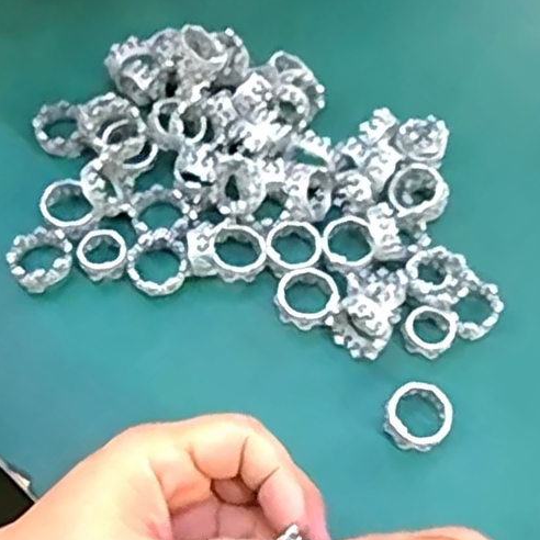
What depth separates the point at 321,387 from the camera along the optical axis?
0.332m

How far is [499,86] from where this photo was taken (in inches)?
17.67

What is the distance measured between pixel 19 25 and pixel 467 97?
0.258 metres

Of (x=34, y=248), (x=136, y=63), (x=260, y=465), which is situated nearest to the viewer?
(x=260, y=465)

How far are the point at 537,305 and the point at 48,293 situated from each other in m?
0.231

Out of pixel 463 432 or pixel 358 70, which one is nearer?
pixel 463 432

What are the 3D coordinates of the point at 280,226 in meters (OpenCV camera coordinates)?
(0.005, -0.021, 0.357)

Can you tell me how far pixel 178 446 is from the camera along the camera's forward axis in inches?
9.71

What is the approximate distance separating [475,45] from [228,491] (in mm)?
329

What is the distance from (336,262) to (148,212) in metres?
0.098

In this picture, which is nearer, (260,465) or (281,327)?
(260,465)

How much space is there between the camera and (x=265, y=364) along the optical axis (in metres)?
0.340

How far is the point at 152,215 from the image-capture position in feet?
1.230

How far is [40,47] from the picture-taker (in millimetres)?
411

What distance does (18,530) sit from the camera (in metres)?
0.243

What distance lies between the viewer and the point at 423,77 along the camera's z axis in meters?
0.451

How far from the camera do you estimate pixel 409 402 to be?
1.072 ft

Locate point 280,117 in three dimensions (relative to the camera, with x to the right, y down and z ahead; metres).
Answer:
(0.005, -0.077, 0.381)

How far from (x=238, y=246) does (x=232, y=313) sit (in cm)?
3.5

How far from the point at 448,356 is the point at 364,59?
0.204 metres

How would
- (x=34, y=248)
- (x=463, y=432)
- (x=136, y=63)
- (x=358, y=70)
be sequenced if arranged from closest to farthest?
(x=463, y=432) < (x=34, y=248) < (x=136, y=63) < (x=358, y=70)

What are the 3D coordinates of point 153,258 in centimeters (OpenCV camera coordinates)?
(-5.6, -0.5, 35.9)

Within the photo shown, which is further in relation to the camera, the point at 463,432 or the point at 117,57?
the point at 117,57
